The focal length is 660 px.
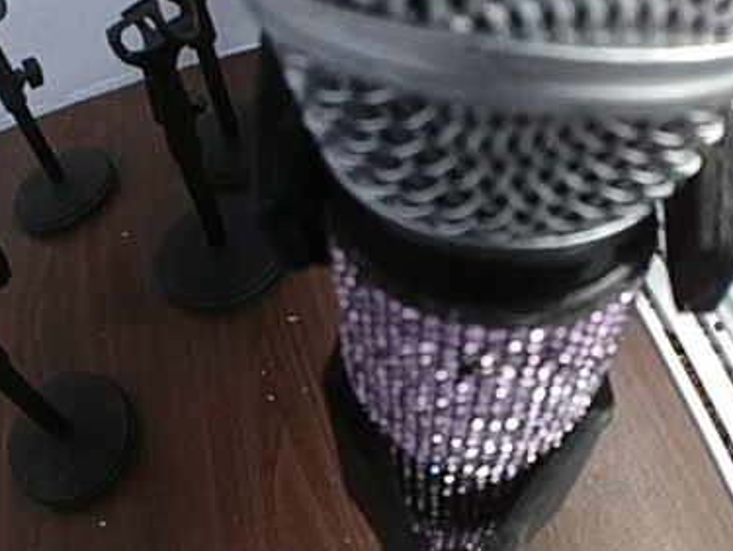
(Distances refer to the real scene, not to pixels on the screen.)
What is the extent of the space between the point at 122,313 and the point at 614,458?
39.5 cm

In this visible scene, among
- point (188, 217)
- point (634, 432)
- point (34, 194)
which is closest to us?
point (634, 432)

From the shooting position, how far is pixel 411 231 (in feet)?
0.25

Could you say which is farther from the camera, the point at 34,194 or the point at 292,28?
the point at 34,194

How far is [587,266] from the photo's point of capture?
0.07m

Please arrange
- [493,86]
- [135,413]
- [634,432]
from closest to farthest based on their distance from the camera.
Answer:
[493,86] < [634,432] < [135,413]

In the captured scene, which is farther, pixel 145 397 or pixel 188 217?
pixel 188 217

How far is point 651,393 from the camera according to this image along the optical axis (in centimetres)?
41.9

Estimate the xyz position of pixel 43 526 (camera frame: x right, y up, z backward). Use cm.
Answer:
(-23.7, -17.6, -41.5)

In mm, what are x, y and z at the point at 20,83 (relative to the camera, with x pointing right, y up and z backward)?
(-307, 171, -514)

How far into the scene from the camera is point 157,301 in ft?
1.72

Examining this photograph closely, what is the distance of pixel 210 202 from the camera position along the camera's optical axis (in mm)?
491

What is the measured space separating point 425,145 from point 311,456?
0.39 meters

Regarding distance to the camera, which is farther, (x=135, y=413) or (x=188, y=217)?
(x=188, y=217)

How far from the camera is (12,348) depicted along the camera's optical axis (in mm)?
516

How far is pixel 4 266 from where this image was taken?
0.32m

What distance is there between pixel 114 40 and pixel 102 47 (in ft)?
1.50

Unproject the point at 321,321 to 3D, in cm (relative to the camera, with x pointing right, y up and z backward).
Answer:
(-3.4, -3.4, -49.0)

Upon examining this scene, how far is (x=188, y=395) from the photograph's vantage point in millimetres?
466

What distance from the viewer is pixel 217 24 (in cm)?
74.9

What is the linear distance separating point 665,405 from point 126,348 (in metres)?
0.41

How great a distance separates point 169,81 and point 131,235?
222 millimetres

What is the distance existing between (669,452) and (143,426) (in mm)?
369
